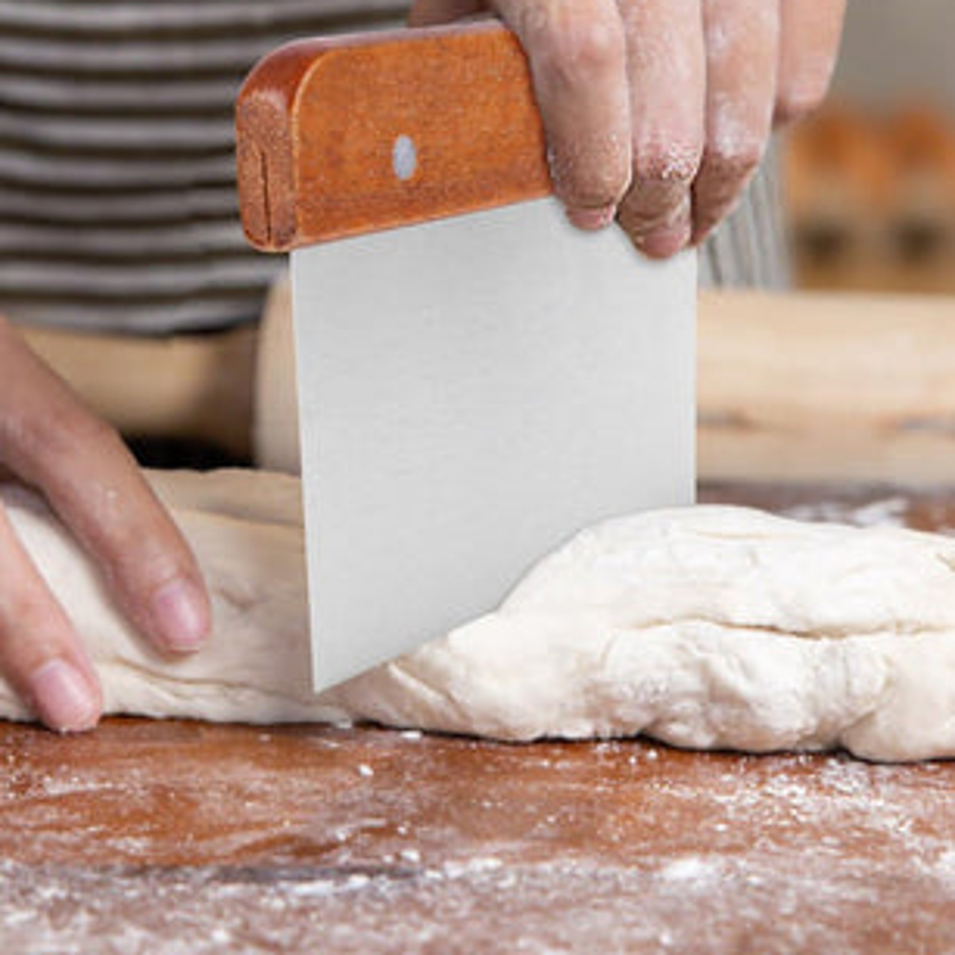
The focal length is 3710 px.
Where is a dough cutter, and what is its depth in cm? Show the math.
Position in the image: (449, 334)
Endpoints: (393, 35), (499, 601)
Apparent span = √((499 − 393)² + (601 − 35)²) = 576 px
Actual span ≈ 12.1 cm
Distance from the camera = focal length × actual span / apparent span = 3710 × 12.1 / 576 = 77.9 cm
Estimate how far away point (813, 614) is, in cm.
78.8
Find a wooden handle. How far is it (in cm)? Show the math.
Position in the image: (387, 132)
Endpoints: (237, 163), (533, 104)
Apparent span = √((533 − 237)² + (163 − 104)²) = 302 px
Actual span ≈ 6.0 cm
Distance from the camera = focal length × actual span / apparent span = 3710 × 6.0 / 302 = 73.7 cm
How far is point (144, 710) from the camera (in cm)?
81.1
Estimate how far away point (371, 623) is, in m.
0.780
